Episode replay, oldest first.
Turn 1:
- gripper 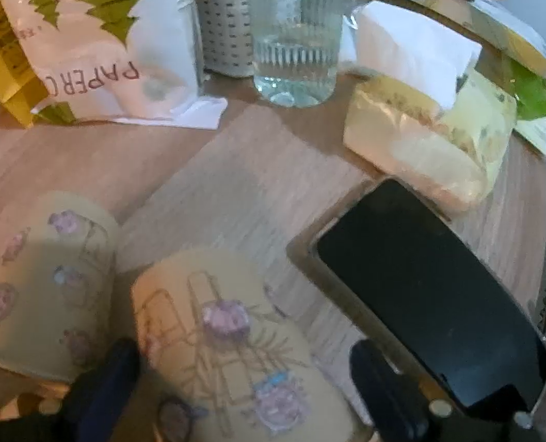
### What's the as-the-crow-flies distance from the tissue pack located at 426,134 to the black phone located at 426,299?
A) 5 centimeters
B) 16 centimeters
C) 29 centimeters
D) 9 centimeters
D)

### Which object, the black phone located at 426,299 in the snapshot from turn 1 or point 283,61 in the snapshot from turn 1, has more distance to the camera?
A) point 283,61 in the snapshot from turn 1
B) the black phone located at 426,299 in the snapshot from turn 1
A)

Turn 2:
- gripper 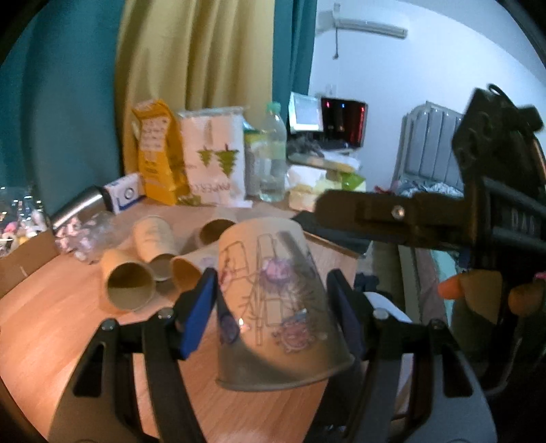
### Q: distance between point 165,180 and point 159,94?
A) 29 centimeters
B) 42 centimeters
A)

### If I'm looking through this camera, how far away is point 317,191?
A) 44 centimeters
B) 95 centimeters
A)

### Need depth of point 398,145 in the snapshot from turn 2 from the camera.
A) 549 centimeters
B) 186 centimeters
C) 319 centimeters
B)

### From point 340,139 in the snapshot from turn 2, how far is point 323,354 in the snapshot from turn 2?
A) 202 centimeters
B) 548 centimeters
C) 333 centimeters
A)

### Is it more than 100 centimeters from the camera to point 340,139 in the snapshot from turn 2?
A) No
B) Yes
B)

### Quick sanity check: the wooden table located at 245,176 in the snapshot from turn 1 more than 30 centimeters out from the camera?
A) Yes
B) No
B)

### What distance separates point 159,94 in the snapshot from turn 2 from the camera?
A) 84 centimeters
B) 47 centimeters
B)

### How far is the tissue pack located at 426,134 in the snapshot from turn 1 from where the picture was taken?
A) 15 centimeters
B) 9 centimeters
A)

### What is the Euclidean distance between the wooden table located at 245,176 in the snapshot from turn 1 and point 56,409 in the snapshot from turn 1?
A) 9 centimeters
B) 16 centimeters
B)

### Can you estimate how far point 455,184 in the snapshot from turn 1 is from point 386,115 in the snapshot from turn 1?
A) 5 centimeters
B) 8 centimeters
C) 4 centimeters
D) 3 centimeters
A)

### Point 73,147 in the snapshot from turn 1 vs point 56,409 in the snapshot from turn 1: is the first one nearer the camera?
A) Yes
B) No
B)

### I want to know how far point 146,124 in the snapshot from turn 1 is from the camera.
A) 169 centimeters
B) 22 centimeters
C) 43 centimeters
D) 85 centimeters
B)

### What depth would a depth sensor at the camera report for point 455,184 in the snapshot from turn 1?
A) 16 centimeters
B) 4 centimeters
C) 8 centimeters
A)

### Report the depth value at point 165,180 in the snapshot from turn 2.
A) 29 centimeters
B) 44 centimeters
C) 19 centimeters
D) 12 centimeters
B)

